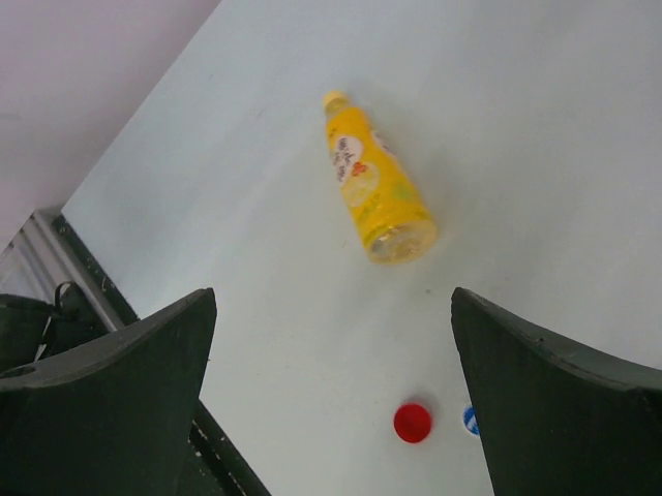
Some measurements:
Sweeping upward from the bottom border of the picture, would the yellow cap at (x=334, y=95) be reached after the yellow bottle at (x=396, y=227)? yes
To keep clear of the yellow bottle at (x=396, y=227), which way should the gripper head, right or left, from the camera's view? left
